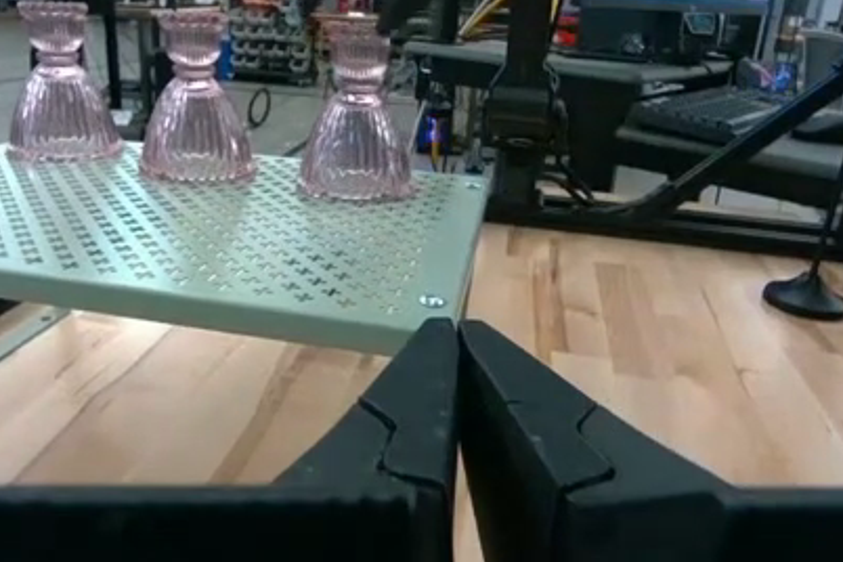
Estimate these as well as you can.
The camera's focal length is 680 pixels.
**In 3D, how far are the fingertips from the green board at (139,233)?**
Roughly 0.218 m

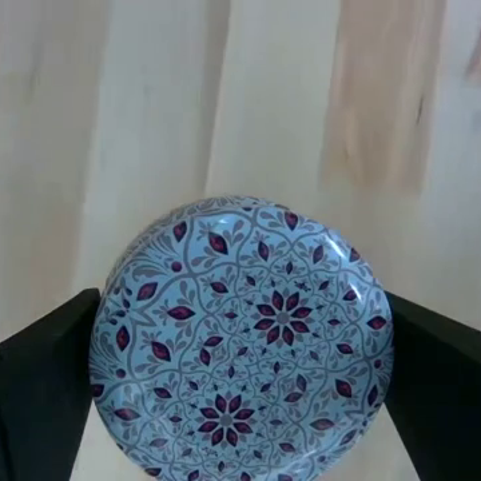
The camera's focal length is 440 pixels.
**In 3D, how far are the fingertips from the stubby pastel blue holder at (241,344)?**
Roughly 0.026 m

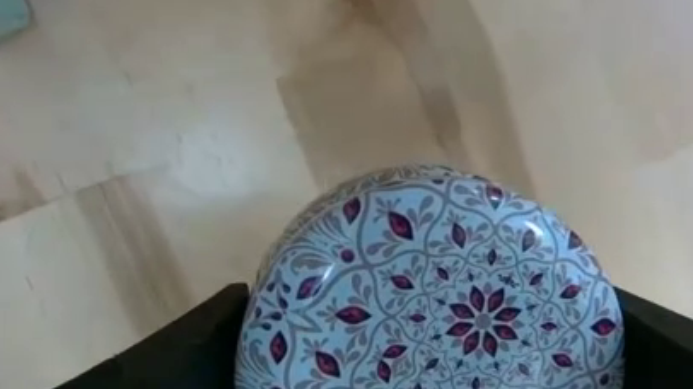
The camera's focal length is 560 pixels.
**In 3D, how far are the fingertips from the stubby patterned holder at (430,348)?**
Roughly 0.025 m

